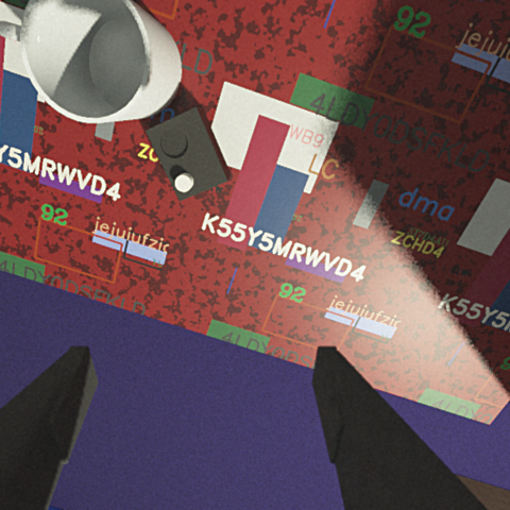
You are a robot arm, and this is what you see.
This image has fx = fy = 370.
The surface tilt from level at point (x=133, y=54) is 0°.
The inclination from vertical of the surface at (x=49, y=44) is 0°.
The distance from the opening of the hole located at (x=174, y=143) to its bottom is 0.003m.
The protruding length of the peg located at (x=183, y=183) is 0.011m.
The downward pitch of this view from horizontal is 68°.
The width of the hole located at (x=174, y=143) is 0.024m.
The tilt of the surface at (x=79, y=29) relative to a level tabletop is 90°.
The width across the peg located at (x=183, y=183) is 0.014m.
